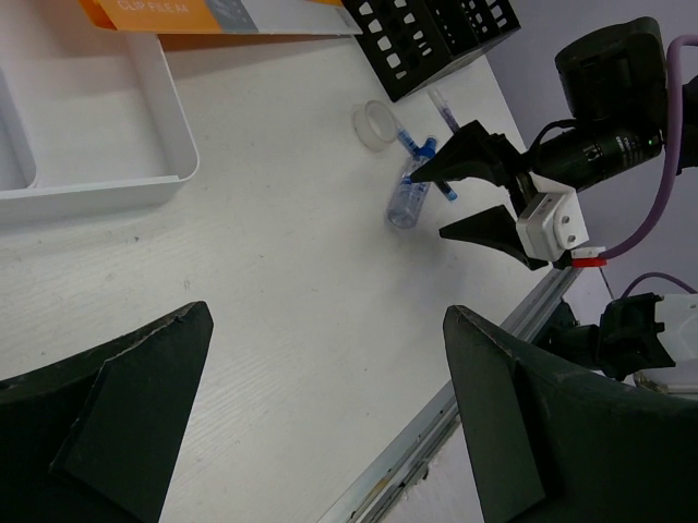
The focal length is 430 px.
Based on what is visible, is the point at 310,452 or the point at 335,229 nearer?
the point at 310,452

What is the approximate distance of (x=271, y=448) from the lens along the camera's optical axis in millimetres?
311

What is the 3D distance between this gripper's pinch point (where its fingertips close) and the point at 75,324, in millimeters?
184

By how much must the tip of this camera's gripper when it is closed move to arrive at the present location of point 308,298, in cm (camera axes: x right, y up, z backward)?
(-2.2, -1.1, -21.5)

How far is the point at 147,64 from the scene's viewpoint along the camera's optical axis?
297mm

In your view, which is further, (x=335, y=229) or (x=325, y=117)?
(x=325, y=117)

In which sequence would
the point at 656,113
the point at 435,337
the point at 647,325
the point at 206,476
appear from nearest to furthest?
the point at 206,476, the point at 656,113, the point at 435,337, the point at 647,325

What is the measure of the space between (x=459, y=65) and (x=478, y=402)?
560 millimetres

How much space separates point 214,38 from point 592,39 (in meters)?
0.304

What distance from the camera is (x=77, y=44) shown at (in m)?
0.290

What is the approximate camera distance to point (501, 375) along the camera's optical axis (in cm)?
9.7

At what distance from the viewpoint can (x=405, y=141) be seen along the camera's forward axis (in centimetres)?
50.8

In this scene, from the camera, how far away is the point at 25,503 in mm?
69

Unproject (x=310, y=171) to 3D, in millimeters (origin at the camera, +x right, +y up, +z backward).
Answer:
(-29, 88, -402)

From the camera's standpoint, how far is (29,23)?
273 mm

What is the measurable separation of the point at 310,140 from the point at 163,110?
0.149 m

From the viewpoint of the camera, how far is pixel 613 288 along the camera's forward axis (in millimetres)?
803

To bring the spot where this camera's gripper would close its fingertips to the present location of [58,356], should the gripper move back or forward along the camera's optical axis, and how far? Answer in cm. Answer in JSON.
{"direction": "forward", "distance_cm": 9.3}

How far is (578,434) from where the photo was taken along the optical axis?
0.065m

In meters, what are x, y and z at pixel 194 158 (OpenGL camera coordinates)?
(-0.097, 0.071, -0.283)

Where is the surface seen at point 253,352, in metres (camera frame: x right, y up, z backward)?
(-0.065, -0.065, -0.321)

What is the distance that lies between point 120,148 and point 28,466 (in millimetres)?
272

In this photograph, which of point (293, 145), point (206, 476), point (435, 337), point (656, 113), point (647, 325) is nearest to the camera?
point (206, 476)

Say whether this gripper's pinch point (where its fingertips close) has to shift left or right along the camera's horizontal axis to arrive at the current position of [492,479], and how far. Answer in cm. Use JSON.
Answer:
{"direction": "right", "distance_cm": 4.2}

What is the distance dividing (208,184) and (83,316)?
0.131 meters

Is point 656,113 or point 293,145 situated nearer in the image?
point 656,113

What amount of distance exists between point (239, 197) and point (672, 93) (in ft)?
1.081
